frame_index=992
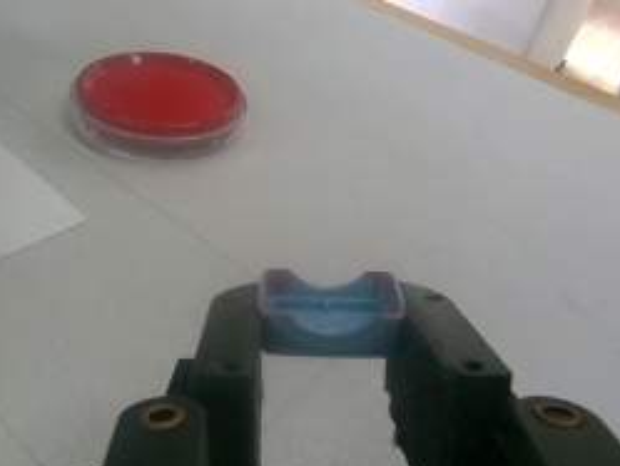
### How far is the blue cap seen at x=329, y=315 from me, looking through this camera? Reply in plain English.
Maybe 8.4 centimetres.

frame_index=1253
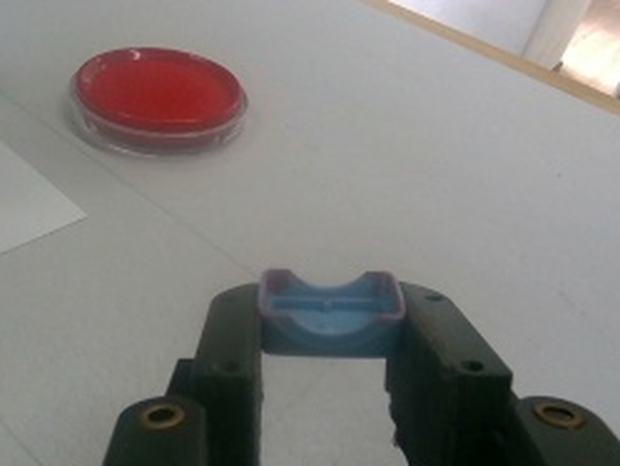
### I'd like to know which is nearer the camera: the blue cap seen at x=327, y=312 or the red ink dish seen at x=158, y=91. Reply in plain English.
The blue cap is the nearer one.

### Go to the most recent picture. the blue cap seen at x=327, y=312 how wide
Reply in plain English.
1.0 centimetres wide.

